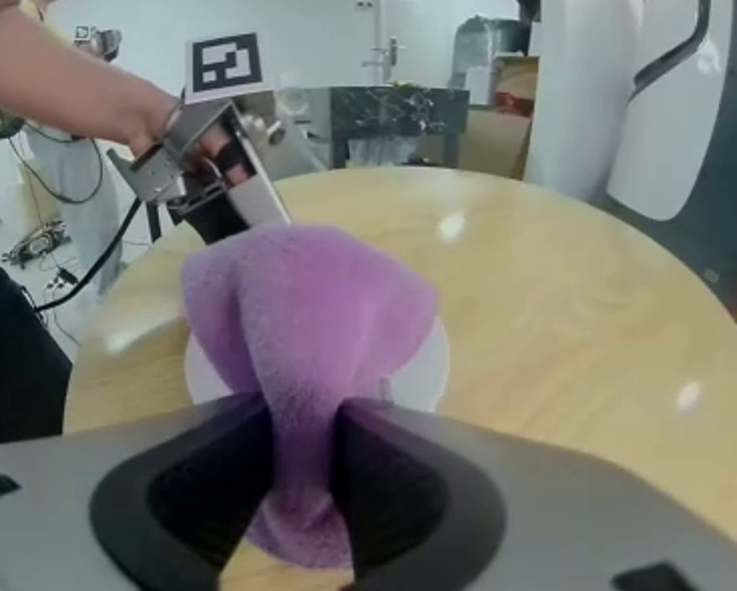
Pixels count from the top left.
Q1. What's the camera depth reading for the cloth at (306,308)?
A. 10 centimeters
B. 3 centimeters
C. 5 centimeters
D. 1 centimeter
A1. A

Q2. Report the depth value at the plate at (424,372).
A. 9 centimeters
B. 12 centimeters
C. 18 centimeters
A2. C

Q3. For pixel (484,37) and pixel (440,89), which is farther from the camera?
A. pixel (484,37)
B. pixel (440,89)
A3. A

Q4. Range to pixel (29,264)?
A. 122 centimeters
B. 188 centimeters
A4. A

